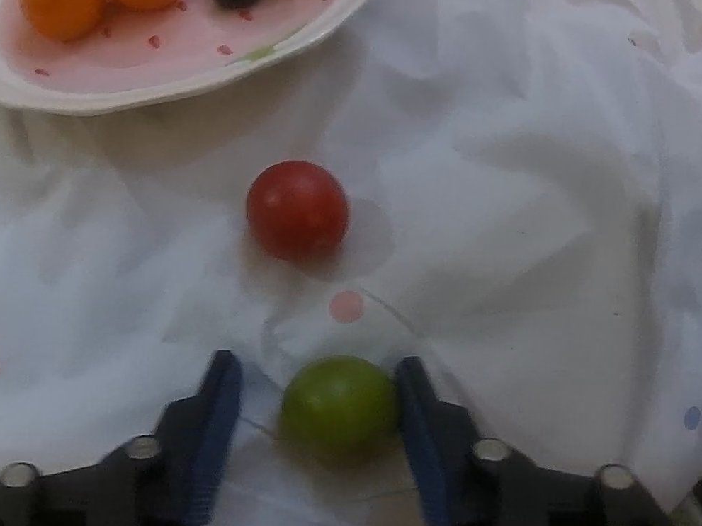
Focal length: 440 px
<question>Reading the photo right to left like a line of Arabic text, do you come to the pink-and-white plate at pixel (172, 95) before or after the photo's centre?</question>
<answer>after</answer>
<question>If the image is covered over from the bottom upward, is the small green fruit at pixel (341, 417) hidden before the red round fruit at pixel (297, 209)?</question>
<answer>yes</answer>
